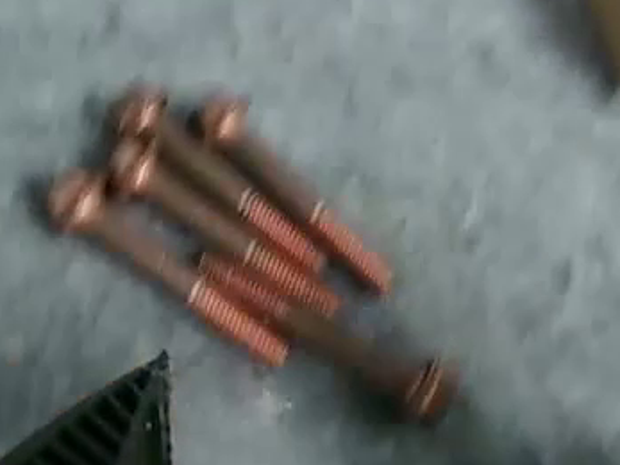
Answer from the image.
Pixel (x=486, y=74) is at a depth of 11.8 inches.
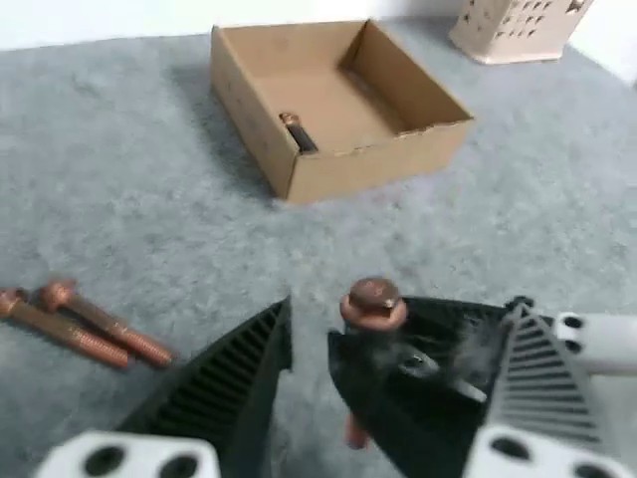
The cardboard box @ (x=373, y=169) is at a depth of 13.0 inches.
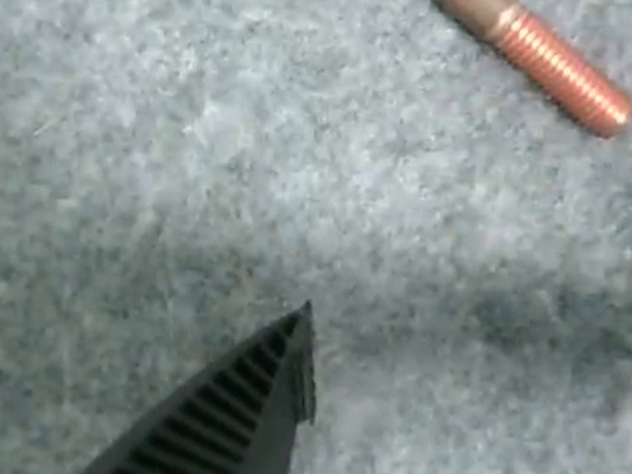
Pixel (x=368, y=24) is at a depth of 5.4 inches.
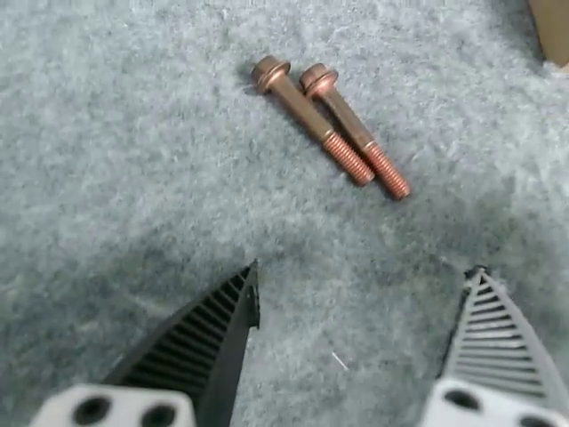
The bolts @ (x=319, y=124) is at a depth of 7.4 inches.
